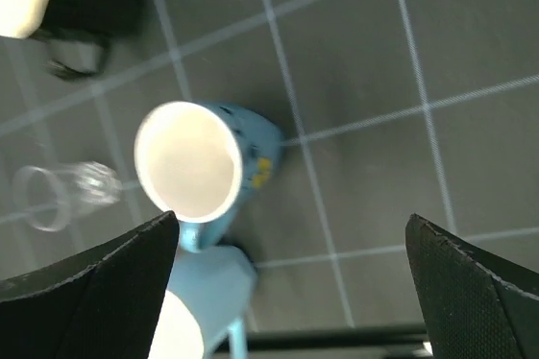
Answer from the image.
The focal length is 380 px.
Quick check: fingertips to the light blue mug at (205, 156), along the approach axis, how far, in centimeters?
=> 8.8
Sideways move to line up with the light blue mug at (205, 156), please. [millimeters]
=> left 59
